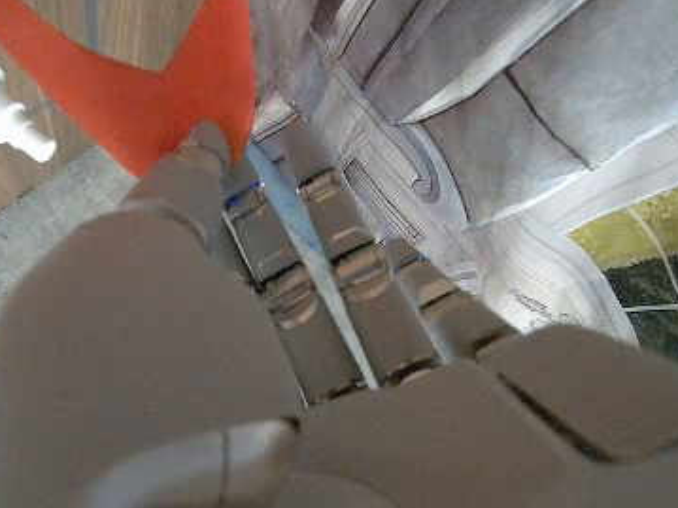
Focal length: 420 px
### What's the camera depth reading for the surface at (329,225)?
0.130 m

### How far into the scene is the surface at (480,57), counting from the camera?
0.520 m

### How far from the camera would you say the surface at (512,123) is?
0.535 m

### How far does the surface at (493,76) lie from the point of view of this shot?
0.522 m

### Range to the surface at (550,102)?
0.493 m

